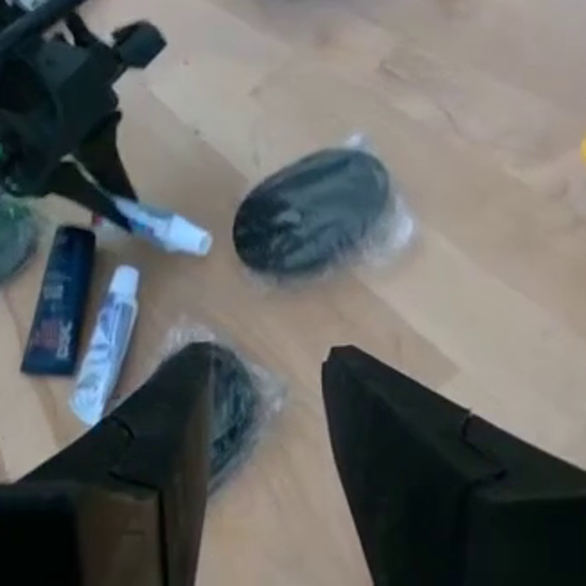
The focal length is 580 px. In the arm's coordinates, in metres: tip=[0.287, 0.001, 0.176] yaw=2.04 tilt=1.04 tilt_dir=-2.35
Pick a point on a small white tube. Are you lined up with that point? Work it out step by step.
Small white tube: pixel (112, 328)
Spot straight below the gripper: (449, 529)
Error right in the image ≈ -0.162 m
Error up in the image ≈ 0.123 m
Image right, in the arm's axes = (cos(yaw), sin(yaw)) = (cos(2.04), sin(2.04)) = (-0.452, 0.892)
Image up, in the arm's axes = (-sin(yaw), cos(yaw)) = (-0.892, -0.452)
Move = error right × image right + error up × image up = -0.162 × (-0.452, 0.892) + 0.123 × (-0.892, -0.452) = (-0.036, -0.200) m
Target = tip + move = (0.287, 0.001) + (-0.036, -0.200) = (0.251, -0.199) m
Length of the move = √((-0.036)² + (-0.200)²) = 0.203 m
Lined up (within 0.02 m)? 0.203 ≥ 0.02, so no
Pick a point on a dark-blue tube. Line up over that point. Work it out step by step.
Dark-blue tube: pixel (56, 328)
Spot straight below the gripper: (449, 529)
Error right in the image ≈ -0.213 m
Error up in the image ≈ 0.138 m
Image right, in the arm's axes = (cos(yaw), sin(yaw)) = (cos(2.04), sin(2.04)) = (-0.452, 0.892)
Image up, in the arm's axes = (-sin(yaw), cos(yaw)) = (-0.892, -0.452)
Move = error right × image right + error up × image up = -0.213 × (-0.452, 0.892) + 0.138 × (-0.892, -0.452) = (-0.027, -0.252) m
Target = tip + move = (0.287, 0.001) + (-0.027, -0.252) = (0.260, -0.251) m
Length of the move = √((-0.027)² + (-0.252)²) = 0.253 m
Lined up before moving (within 0.02 m)? 0.253 ≥ 0.02, so no
